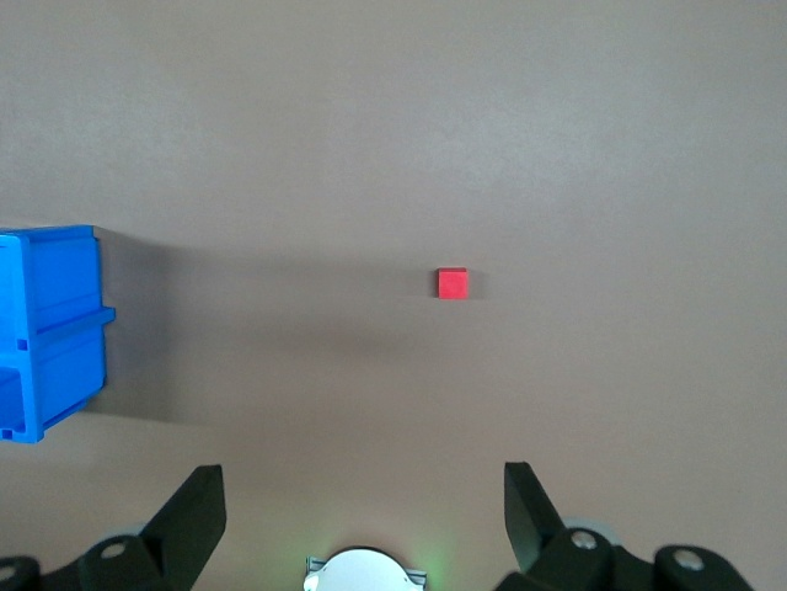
(1) The red cube — how wide is it in reality?
Solution: 3.8 centimetres
(2) what depth is the red cube at
Solution: 59.7 centimetres
